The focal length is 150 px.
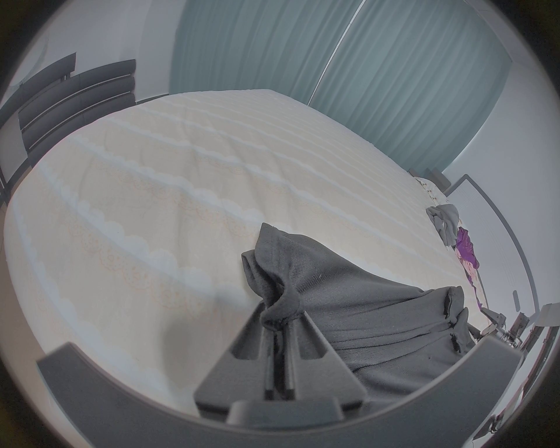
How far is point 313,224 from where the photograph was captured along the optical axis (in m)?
0.18

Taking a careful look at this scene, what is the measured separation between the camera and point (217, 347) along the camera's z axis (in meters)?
0.08

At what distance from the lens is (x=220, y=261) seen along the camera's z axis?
113 mm

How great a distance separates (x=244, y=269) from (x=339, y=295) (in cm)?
9.1

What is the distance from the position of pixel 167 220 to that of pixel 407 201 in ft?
2.14

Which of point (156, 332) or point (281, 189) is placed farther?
point (281, 189)

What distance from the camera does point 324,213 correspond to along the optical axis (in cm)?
19.8

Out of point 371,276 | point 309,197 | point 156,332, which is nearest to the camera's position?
point 156,332

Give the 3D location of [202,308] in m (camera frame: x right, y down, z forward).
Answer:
(-0.053, 0.058, 0.089)

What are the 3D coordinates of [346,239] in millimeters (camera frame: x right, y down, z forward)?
(88, 20, 187)

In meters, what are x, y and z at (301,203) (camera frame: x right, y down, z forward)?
(0.028, -0.026, 0.192)

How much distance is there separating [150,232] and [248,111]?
0.41m

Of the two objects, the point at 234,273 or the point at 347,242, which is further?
the point at 347,242

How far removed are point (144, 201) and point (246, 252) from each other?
0.11 meters

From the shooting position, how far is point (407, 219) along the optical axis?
33.6 cm

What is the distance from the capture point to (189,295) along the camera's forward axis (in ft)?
0.29

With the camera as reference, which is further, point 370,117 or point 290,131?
point 370,117

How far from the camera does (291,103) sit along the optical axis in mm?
756

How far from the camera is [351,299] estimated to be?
5.17 inches

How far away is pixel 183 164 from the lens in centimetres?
15.4

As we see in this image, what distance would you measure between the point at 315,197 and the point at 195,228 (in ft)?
0.53

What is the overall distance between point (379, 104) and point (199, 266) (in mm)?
1735

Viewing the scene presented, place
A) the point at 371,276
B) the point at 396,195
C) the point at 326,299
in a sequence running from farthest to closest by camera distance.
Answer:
the point at 396,195
the point at 371,276
the point at 326,299
